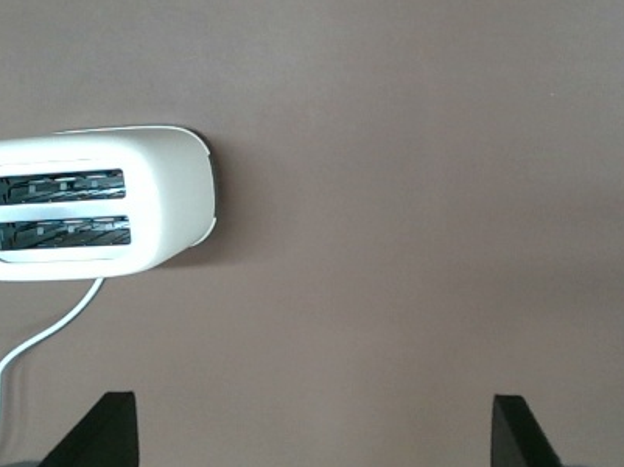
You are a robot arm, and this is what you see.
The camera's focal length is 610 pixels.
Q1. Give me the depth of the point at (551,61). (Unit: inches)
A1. 23.9 in

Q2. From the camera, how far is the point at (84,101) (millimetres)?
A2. 688 mm

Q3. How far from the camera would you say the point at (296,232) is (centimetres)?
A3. 68.3 cm

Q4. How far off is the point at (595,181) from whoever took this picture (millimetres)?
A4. 626 mm

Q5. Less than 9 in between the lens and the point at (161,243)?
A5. no

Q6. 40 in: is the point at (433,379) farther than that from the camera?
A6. no

